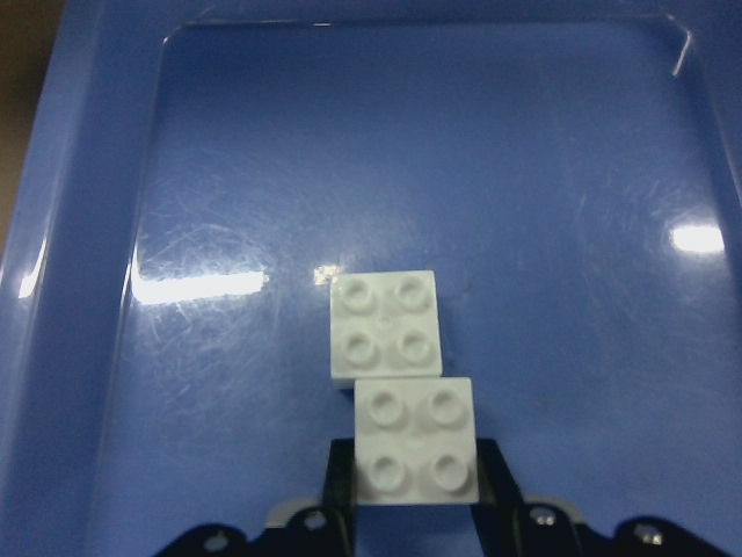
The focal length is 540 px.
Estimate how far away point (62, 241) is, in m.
0.164
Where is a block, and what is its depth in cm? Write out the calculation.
Pixel: (415, 443)
Endpoints: (414, 378), (417, 504)
Apparent size = sqrt((417 - 414)^2 + (504 - 378)^2) = 126 px
Real size ≈ 3.2 cm
Depth = focal length * real size / apparent size = 540 * 3.2 / 126 = 13.7 cm
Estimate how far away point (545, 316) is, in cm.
17.8
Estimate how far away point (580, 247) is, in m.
0.187
